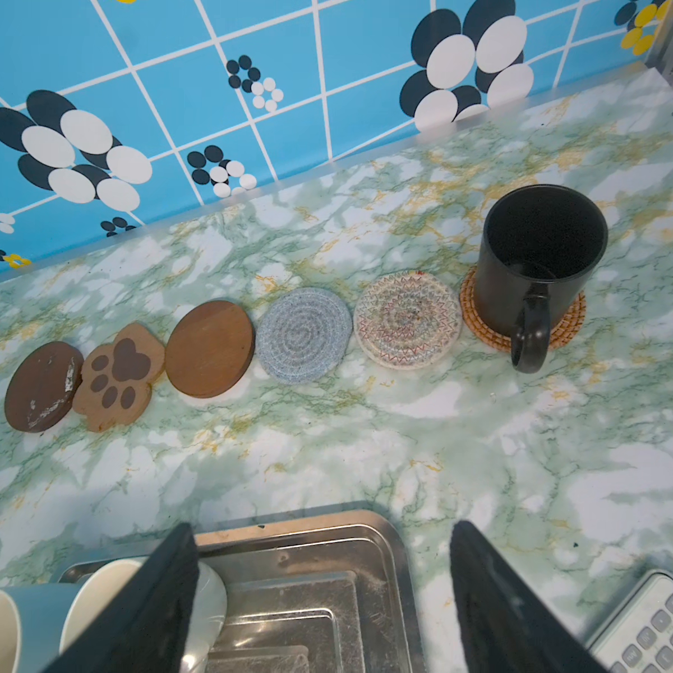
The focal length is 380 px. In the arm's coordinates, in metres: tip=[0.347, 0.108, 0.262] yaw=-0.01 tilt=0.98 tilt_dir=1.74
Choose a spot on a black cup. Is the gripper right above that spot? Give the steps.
Black cup: at (536, 263)
Going straight down, the gripper lands at: (391, 548)
Gap right in the picture ~ 0.152 m
Gap up in the picture ~ 0.218 m
Picture right, in the arm's axes = (cos(yaw), sin(yaw)) = (cos(-0.01), sin(-0.01)) = (1.000, -0.010)
Picture up, in the arm's axes = (-sin(yaw), cos(yaw)) = (0.010, 1.000)
Move = gap right * picture right + gap up * picture up = 0.152 * (1.000, -0.010) + 0.218 * (0.010, 1.000) = (0.154, 0.216) m
New position = tip + move = (0.347, 0.108) + (0.154, 0.216) = (0.501, 0.324) m
Distance to move = sqrt(0.154**2 + 0.216**2) = 0.265 m
Lined up (within 0.02 m)? 0.265 >= 0.02, so no
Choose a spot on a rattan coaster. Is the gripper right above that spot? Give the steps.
Rattan coaster: at (570, 326)
Going straight down, the gripper lands at: (391, 548)
Gap right in the picture ~ 0.170 m
Gap up in the picture ~ 0.164 m
Picture right, in the arm's axes = (cos(yaw), sin(yaw)) = (cos(-0.01), sin(-0.01)) = (1.000, -0.010)
Picture up, in the arm's axes = (-sin(yaw), cos(yaw)) = (0.010, 1.000)
Move = gap right * picture right + gap up * picture up = 0.170 * (1.000, -0.010) + 0.164 * (0.010, 1.000) = (0.172, 0.162) m
New position = tip + move = (0.347, 0.108) + (0.172, 0.162) = (0.519, 0.270) m
Distance to move = sqrt(0.172**2 + 0.162**2) = 0.236 m
Lined up (within 0.02 m)? 0.236 >= 0.02, so no
